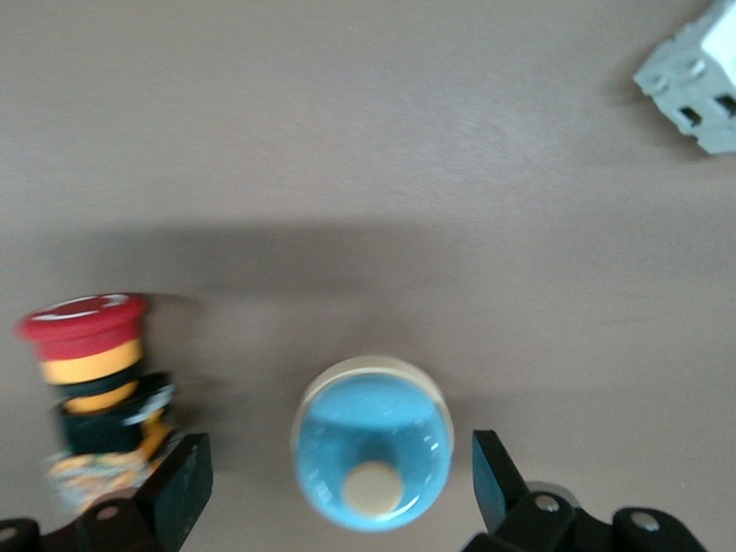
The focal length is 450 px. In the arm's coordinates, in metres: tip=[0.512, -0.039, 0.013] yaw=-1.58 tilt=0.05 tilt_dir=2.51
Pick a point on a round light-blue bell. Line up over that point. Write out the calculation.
Round light-blue bell: pixel (370, 457)
Going straight down, the gripper lands at: (341, 439)
Error right in the image: about 0.011 m
Error up in the image: about 0.000 m
Image right, in the arm's axes = (cos(yaw), sin(yaw)) = (cos(-1.58), sin(-1.58)) = (-0.009, -1.000)
Image up, in the arm's axes = (-sin(yaw), cos(yaw)) = (1.000, -0.009)
Move = error right * image right + error up * image up = 0.011 * (-0.009, -1.000) + 0.000 * (1.000, -0.009) = (0.000, -0.011) m
New position = tip + move = (0.512, -0.039) + (0.000, -0.011) = (0.512, -0.050) m
Distance to move = sqrt(0.000^2 + (-0.011)^2) = 0.011 m
Lined up before the move (within 0.02 m)? 0.011 < 0.02, so yes
